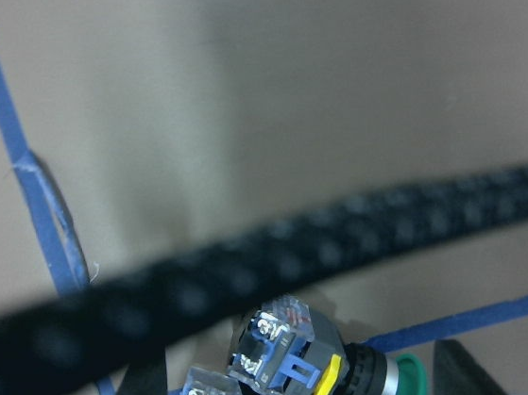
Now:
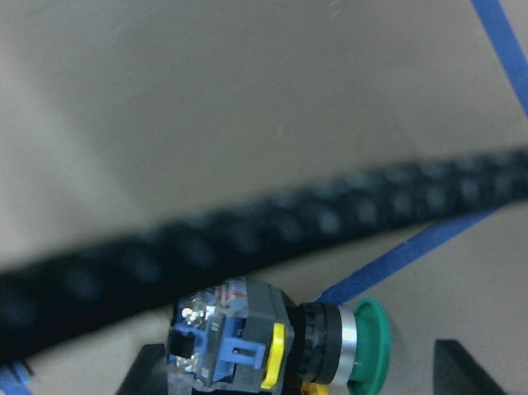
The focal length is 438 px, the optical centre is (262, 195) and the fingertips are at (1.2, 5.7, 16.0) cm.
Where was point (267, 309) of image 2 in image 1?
[329, 340]
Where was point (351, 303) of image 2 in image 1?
[393, 354]
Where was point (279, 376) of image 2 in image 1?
out of view
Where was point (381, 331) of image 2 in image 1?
[419, 388]
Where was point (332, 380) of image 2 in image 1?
out of view
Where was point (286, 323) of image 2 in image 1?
[343, 357]
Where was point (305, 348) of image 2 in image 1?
[351, 383]
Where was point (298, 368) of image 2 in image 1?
out of view
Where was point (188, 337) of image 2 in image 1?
[259, 344]
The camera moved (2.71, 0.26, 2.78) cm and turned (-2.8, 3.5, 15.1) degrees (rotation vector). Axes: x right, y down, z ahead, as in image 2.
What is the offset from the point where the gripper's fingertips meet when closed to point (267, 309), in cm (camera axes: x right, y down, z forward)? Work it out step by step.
Same point in image 1: (329, 340)
Lens distortion: small
Corrected for the turn = (329, 340) rotated by (2.8, -3.5, -15.1) degrees = (333, 297)
Parallax in x = 333 − 267 = 66 px
Pixels from centre = 333 − 262 = 71 px
Depth = (focal length × move right − pixels from centre × move ahead) / parallax = (438 × 2.71 − 71 × 2.78) / 66 = (1186.98 − 197.38) / 66 = 989.6 / 66 = 15.0 cm
Right of the camera = (x − centre x) × depth / focal length = (267 − 262) × 15.0 / 438 = 0.2 cm
Down from the camera = (y − centre y) × depth / focal length = (309 − 195) × 15.0 / 438 = 3.9 cm
From the fingertips = (right, down, depth) − fingertips = (0.2, 3.9, 15.0) − (1.2, 5.7, 16.0) = (-1.0, -1.8, -1.0) cm
If I closed now, would that point be between the fingertips? no
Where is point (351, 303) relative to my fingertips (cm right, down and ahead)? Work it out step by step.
Same point in image 1: (393, 354)
Lens distortion: small
Corrected for the turn = (393, 354) rotated by (2.8, -3.5, -15.1) degrees = (396, 293)
Parallax in x = 396 − 351 = 45 px
Pixels from centre = 396 − 262 = 134 px
Depth = (focal length × move right − pixels from centre × move ahead) / parallax = (438 × 2.71 − 134 × 2.78) / 45 = (1186.98 − 372.52) / 45 = 814.46 / 45 = 18.1 cm
Right of the camera = (x − centre x) × depth / focal length = (351 − 262) × 18.1 / 438 = 3.7 cm
Down from the camera = (y − centre y) × depth / focal length = (303 − 195) × 18.1 / 438 = 4.5 cm
From the fingertips = (right, down, depth) − fingertips = (3.7, 4.5, 18.1) − (1.2, 5.7, 16.0) = (2.5, -1.2, 2.1) cm
If I closed now, would that point be between the fingertips? no
